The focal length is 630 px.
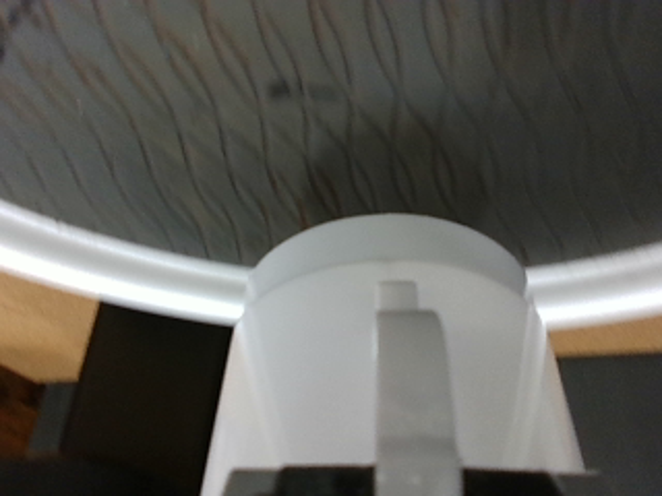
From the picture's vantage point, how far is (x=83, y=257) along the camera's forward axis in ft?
0.59

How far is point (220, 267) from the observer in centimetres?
19.1

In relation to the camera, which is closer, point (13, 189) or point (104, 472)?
point (13, 189)

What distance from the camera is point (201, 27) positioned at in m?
0.12

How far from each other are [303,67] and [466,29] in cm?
3.2

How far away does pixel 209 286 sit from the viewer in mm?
191

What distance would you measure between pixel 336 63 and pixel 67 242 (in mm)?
100

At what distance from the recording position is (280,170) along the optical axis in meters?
0.15

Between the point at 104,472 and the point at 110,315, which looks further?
the point at 110,315

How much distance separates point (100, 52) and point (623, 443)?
663 millimetres

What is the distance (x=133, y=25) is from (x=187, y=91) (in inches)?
0.69

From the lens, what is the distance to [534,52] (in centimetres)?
11.8

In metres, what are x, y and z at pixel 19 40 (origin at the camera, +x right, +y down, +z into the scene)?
(-0.062, -0.040, 0.122)

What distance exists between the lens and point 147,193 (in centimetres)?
16.3

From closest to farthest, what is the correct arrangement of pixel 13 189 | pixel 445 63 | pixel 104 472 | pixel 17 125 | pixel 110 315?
1. pixel 445 63
2. pixel 17 125
3. pixel 13 189
4. pixel 104 472
5. pixel 110 315

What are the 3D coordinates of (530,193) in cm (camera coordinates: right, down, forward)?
(4.5, -1.3, 15.3)

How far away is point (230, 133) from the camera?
14.1cm

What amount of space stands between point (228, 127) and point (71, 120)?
35mm

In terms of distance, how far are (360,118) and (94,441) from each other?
426 mm

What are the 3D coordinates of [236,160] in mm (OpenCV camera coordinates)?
(-25, -21, 150)

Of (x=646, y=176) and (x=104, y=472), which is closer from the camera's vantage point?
(x=646, y=176)

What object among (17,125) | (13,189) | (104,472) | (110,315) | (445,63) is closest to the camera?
(445,63)

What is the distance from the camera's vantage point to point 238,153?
147 millimetres
